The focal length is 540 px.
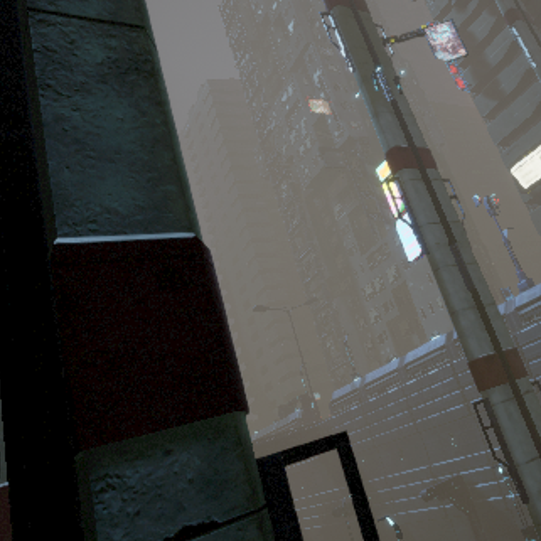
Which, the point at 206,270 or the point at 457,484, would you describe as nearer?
the point at 206,270

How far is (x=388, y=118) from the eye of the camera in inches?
865

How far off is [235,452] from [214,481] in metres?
0.18

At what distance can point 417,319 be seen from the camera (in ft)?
207

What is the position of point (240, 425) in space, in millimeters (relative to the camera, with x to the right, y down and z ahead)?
(-143, 871, 3199)

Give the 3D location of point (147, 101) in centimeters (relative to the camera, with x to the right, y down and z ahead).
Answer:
(-82, -118, 383)

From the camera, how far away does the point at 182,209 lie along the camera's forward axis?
3577 mm

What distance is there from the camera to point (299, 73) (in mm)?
73327

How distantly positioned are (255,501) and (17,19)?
3287 millimetres

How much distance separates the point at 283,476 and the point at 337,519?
53.0 metres

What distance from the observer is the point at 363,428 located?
4658 cm

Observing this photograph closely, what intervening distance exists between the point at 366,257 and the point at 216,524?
214 ft

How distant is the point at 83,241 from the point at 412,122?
71.0ft

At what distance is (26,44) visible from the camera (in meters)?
3.93

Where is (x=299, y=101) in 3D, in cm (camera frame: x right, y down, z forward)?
(436, -2354, 7354)

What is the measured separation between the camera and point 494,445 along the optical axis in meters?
34.1

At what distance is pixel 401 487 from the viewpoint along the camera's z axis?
140 ft

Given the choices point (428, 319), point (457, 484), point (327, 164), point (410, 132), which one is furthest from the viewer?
point (327, 164)

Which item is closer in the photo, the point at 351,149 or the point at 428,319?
the point at 428,319

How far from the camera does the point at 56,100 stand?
3.55 metres

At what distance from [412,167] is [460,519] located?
92.2ft

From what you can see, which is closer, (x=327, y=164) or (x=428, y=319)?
(x=428, y=319)

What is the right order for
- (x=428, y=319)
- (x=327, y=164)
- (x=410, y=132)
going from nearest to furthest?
1. (x=410, y=132)
2. (x=428, y=319)
3. (x=327, y=164)
